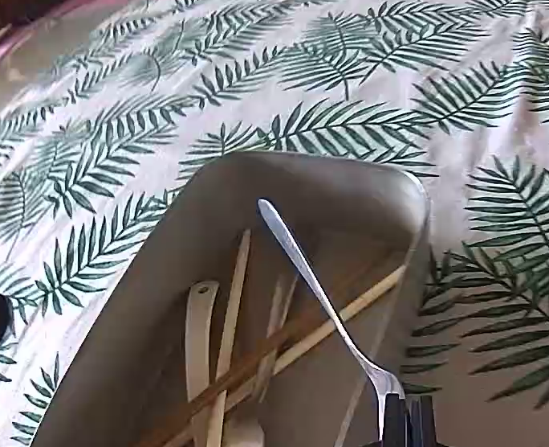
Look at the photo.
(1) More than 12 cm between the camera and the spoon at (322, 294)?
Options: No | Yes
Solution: Yes
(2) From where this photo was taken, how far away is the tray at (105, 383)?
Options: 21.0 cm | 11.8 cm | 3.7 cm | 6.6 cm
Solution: 21.0 cm
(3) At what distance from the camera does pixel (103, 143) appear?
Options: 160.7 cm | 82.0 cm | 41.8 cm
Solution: 41.8 cm
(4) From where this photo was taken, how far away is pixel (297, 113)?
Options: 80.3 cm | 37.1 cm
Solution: 37.1 cm
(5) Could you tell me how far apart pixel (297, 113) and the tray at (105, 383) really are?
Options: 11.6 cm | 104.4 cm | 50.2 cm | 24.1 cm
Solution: 24.1 cm
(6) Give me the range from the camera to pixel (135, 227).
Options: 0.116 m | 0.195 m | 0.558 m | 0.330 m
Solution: 0.330 m
